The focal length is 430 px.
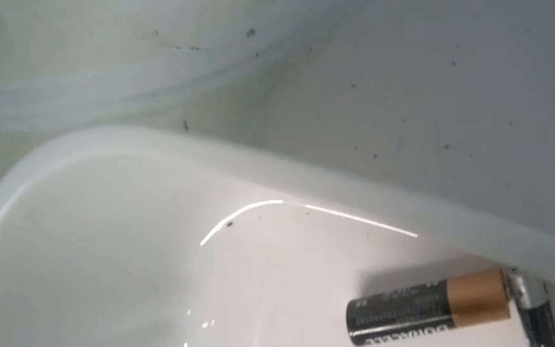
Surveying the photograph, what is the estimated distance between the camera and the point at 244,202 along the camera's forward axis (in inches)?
6.31

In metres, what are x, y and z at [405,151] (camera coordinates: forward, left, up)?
(0.133, -0.041, 0.007)

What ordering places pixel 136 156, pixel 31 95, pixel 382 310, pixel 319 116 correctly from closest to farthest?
pixel 136 156
pixel 382 310
pixel 319 116
pixel 31 95

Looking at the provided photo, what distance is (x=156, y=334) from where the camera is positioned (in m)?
0.168

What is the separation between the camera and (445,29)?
0.414 feet

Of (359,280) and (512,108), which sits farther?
(359,280)

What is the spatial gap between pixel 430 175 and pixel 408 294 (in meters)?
0.036

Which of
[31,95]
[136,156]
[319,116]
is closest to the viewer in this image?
[136,156]

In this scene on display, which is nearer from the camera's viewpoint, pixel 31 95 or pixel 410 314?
pixel 410 314

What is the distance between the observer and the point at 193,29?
16.9cm

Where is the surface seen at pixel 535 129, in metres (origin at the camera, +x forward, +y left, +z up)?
(0.114, -0.076, 0.013)

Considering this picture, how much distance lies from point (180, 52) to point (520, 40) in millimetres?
117

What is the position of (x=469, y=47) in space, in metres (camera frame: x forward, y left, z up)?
(0.123, -0.058, 0.036)

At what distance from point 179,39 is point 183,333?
4.03 inches

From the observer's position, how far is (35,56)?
8.05 inches

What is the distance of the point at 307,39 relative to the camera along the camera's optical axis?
0.148m

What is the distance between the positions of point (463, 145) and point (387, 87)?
0.030 meters

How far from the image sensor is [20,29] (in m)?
0.208

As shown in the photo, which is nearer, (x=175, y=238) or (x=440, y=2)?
(x=440, y=2)

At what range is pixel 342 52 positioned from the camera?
142 millimetres

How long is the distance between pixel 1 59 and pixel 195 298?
124mm

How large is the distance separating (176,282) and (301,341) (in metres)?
0.052

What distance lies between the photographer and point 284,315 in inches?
6.05
